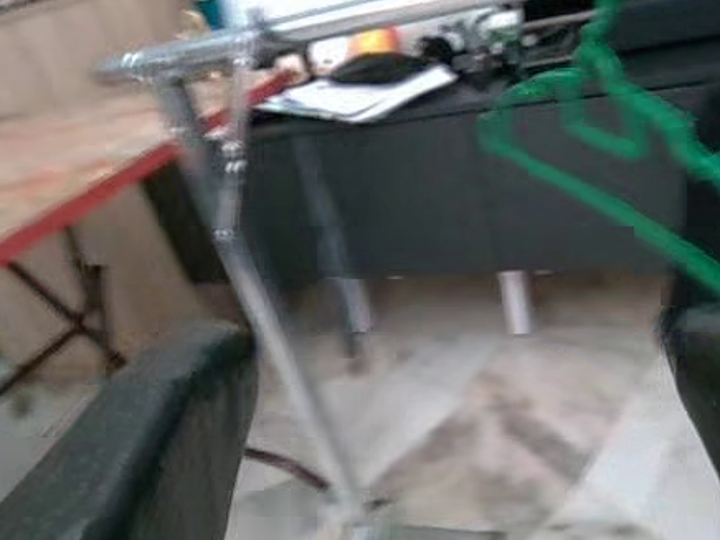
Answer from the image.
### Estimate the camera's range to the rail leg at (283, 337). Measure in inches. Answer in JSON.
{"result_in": 27.4}

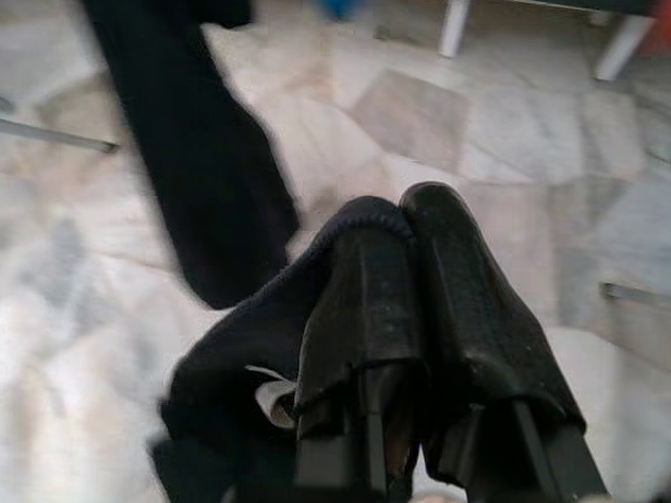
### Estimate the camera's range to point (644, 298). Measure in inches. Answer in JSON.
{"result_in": 32.6}

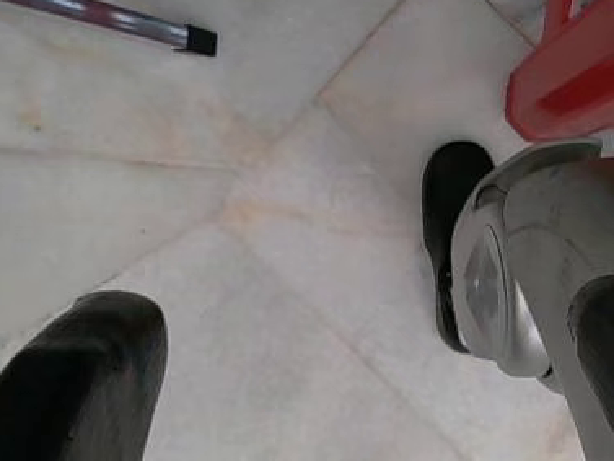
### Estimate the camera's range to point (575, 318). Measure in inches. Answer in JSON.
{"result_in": 4.1}

